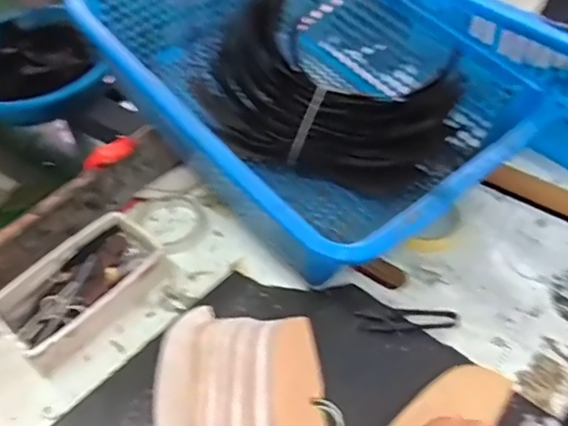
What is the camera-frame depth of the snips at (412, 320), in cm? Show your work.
Edge pixels: (359, 322), (458, 317)
Real size across the view ≈ 10.3 cm
Apparent size = √((458 − 359)² + (322 − 317)²) = 99 px
Focal length ≈ 570 px
Distance = focal length × real size / apparent size = 570 × 10.3 / 99 = 59.3 cm
